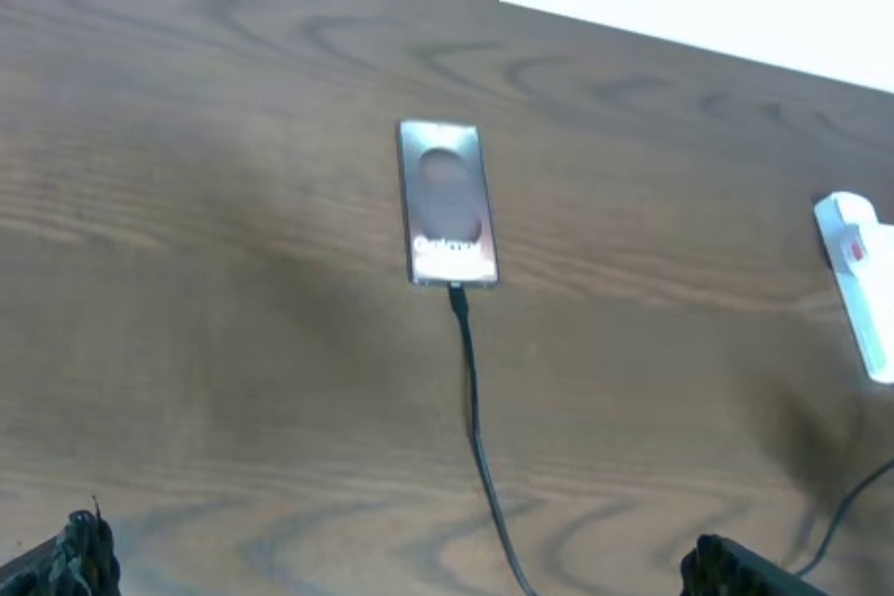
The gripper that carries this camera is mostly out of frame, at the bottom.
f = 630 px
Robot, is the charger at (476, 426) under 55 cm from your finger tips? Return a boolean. True
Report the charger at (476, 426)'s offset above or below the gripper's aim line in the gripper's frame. Down 19.1 cm
